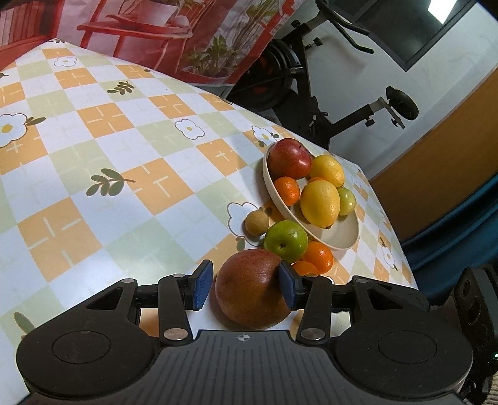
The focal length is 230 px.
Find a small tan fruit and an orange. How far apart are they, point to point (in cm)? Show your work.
Small tan fruit: at (256, 224), depth ≈ 23.2 cm
Orange: at (288, 187), depth ≈ 27.8 cm
Gap in the image plane ≈ 5.8 cm
Depth gap = 27.8 − 23.2 = 4.6 cm
Straight-line distance = √(gap in the image plane² + depth gap²) = √(5.8² + 4.6²) = 7.4 cm
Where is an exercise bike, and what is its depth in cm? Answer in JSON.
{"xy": [263, 88], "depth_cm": 123.5}
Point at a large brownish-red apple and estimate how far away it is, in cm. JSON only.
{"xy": [289, 158], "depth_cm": 28.3}
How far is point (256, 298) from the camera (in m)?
0.140
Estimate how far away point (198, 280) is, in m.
0.111
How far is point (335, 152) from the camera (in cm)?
143.5
